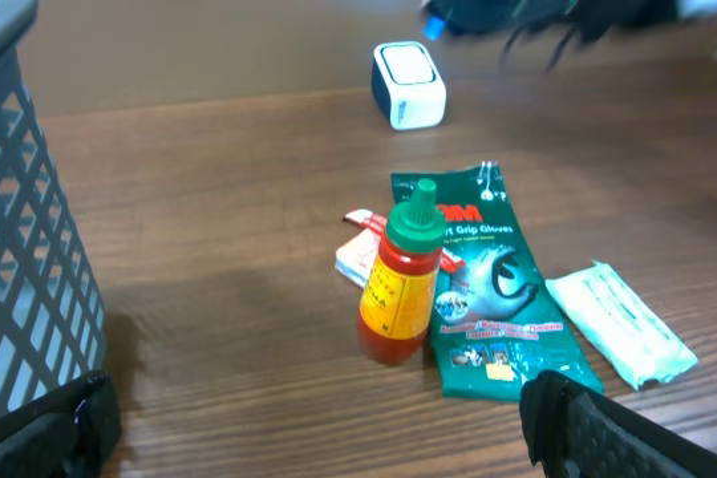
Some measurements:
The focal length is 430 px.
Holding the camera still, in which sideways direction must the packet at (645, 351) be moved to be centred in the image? left
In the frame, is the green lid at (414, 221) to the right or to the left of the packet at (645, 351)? left
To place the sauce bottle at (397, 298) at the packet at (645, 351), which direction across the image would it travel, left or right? right
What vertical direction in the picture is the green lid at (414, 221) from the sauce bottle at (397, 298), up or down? up
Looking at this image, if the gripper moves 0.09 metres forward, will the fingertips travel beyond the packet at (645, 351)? No
